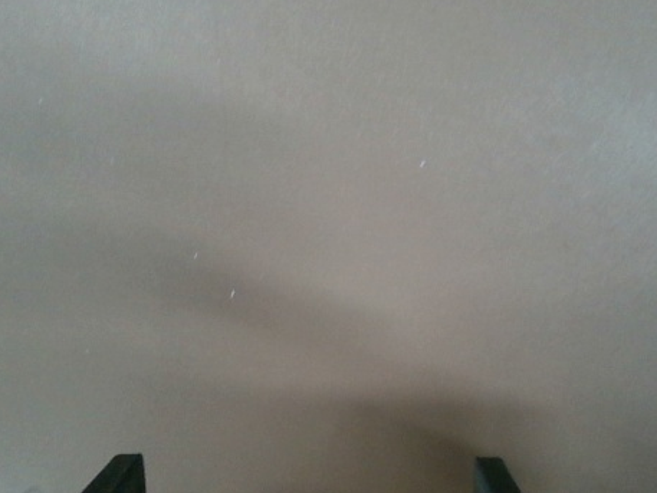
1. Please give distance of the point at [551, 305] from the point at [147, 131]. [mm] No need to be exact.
206
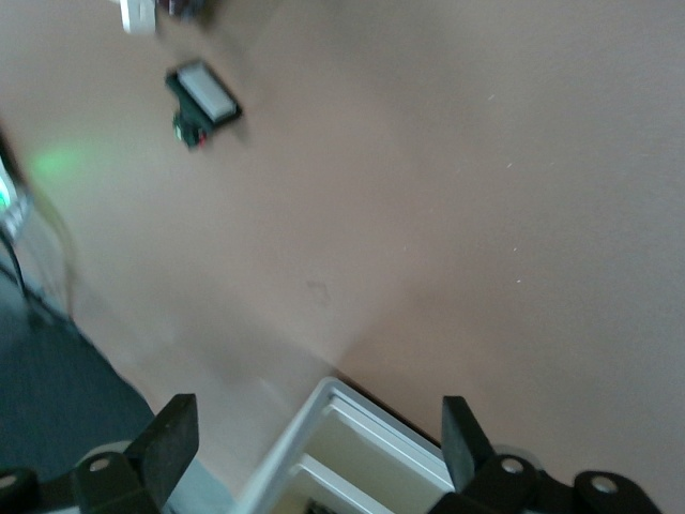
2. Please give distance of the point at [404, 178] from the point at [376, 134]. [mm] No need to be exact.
36
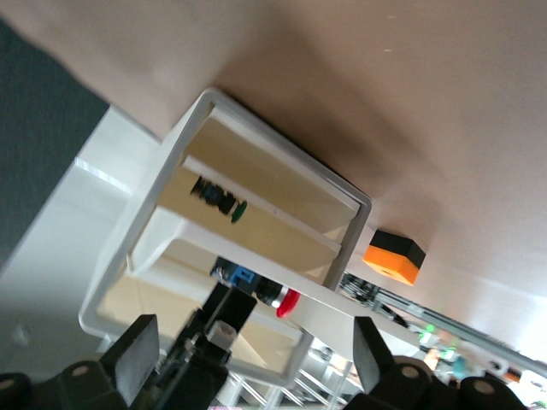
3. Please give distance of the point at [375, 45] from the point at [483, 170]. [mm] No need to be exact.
150
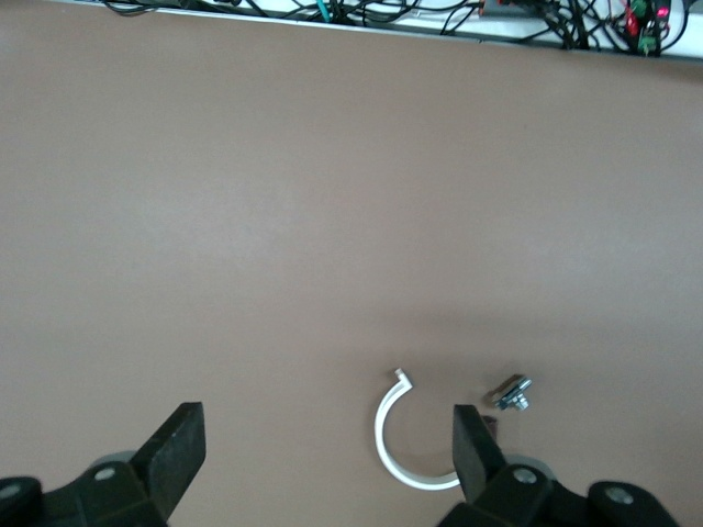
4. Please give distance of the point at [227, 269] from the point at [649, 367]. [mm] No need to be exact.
641
